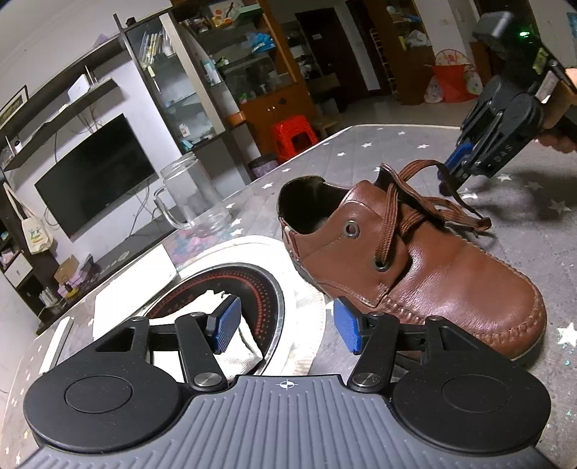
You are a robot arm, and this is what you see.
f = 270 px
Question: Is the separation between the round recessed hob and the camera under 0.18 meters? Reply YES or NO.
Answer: NO.

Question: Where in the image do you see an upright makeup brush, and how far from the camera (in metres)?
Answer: This image doesn't seem to have an upright makeup brush in it.

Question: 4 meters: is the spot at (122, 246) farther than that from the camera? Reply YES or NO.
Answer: NO.

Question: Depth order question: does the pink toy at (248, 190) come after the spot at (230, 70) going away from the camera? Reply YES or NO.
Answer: This photo doesn't show any pink toy.

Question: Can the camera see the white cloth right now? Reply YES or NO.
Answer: YES.

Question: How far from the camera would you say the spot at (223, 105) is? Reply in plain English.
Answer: Close to 2.09 meters.

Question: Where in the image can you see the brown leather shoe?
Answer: (433, 274)

